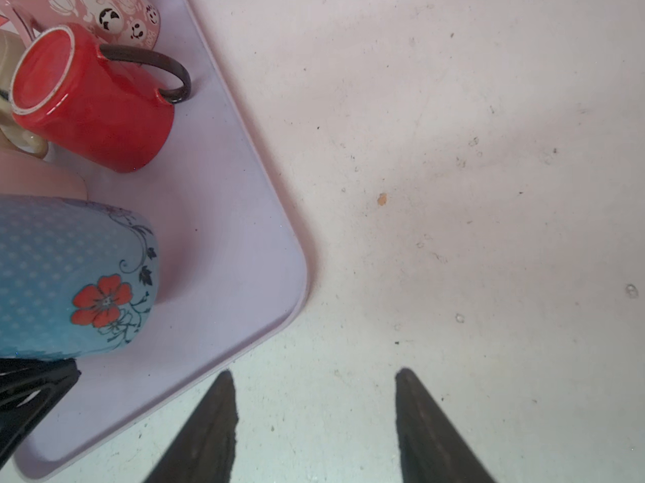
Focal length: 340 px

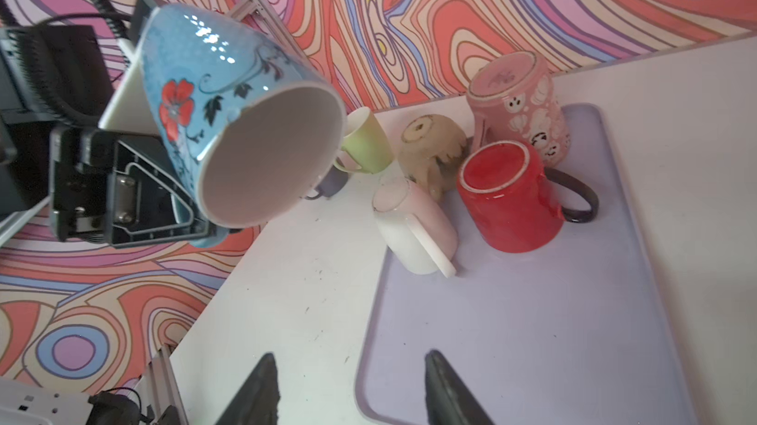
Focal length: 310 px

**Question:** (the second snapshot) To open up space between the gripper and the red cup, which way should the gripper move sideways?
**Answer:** left

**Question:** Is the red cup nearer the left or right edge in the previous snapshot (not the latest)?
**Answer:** left

